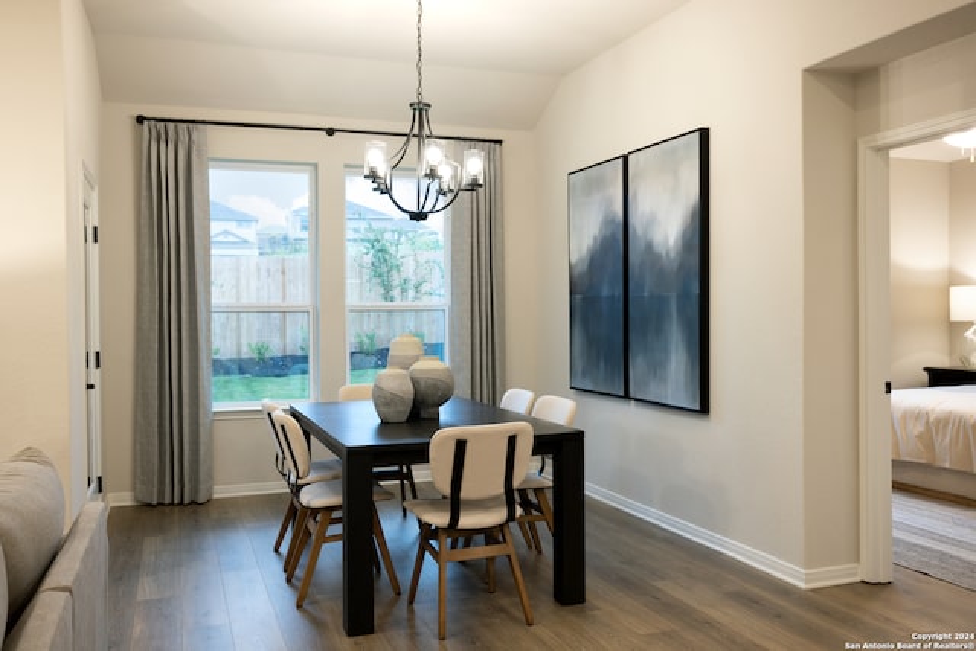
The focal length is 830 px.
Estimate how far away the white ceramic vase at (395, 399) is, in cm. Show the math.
Edge pixels: (392, 368), (392, 423)
Real size ≈ 25.8 cm
Size in pixels = 423 − 368 = 55 px
Distance from the camera = focal length × real size / size in pixels = 830 × 25.8 / 55 = 389.3 cm
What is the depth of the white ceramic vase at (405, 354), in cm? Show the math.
Edge pixels: (388, 352), (424, 353)
Real size ≈ 18.6 cm
Size in pixels = √((424 − 388)² + (353 − 352)²) = 36 px
Distance from the camera = focal length × real size / size in pixels = 830 × 18.6 / 36 = 428.8 cm
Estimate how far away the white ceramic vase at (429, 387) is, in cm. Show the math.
Edge pixels: (432, 357), (432, 418)
Real size ≈ 29.4 cm
Size in pixels = 418 − 357 = 61 px
Distance from the camera = focal length × real size / size in pixels = 830 × 29.4 / 61 = 400.0 cm
